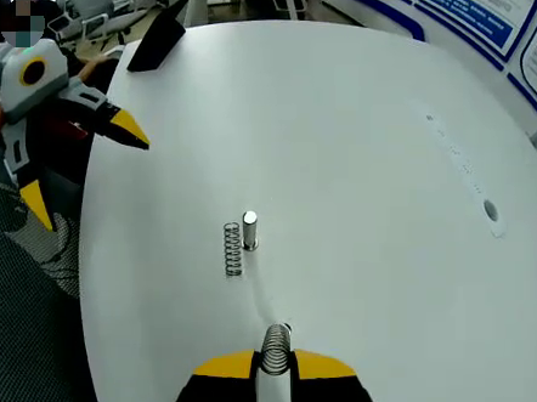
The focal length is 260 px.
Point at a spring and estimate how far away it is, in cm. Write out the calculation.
Position in the image: (231, 231)
Edges: (232, 222), (232, 276)
Size in pixels = 276 − 222 = 54 px
Physical size ≈ 5.6 cm
Depth = focal length × physical size ÷ size in pixels = 260 × 5.6 ÷ 54 = 27.0 cm
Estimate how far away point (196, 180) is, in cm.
28.3
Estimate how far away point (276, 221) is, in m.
0.269
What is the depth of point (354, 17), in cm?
227.0
